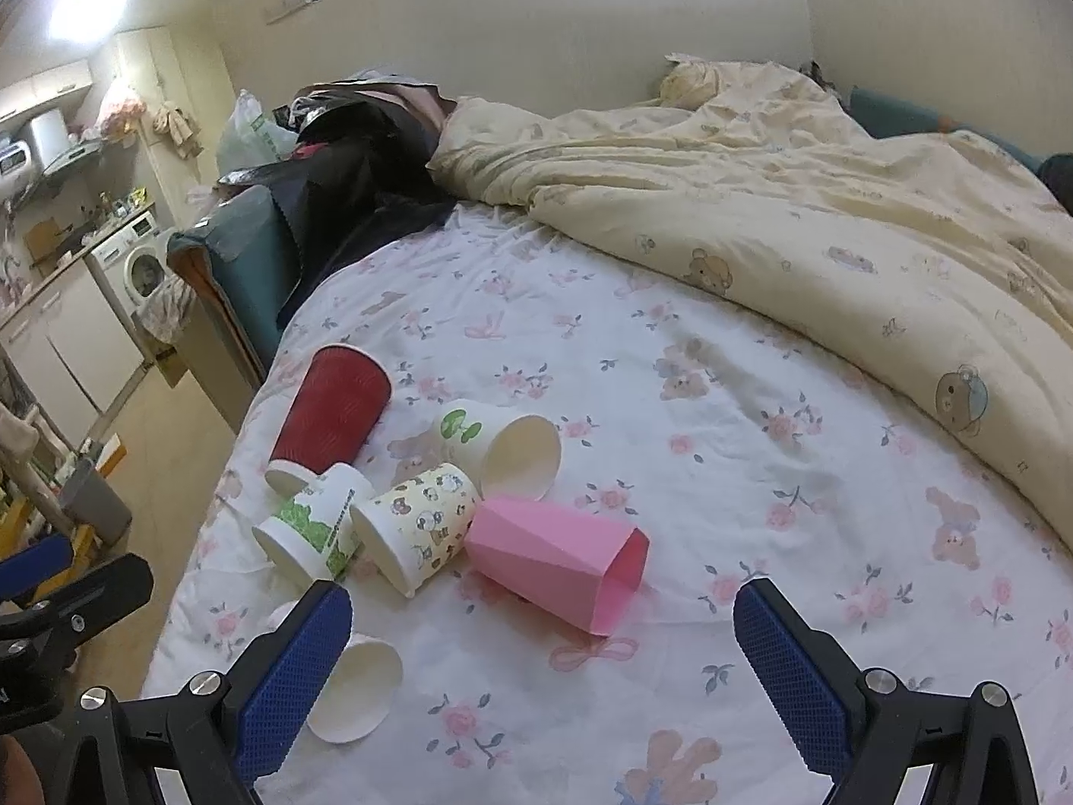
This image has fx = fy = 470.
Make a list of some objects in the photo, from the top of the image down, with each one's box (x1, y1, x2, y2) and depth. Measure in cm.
- white plastic bag: [217, 90, 297, 176], 78.8 cm
- black jacket: [220, 93, 456, 328], 81.0 cm
- white plastic bag: [185, 185, 221, 224], 69.9 cm
- red paper cup: [265, 344, 391, 498], 37.4 cm
- white paper cup: [434, 400, 562, 500], 30.5 cm
- white paper cup: [350, 463, 479, 597], 26.4 cm
- white paper cup: [252, 464, 374, 591], 27.5 cm
- pink paper cup: [465, 497, 649, 635], 22.9 cm
- white paper cup: [267, 601, 404, 744], 23.3 cm

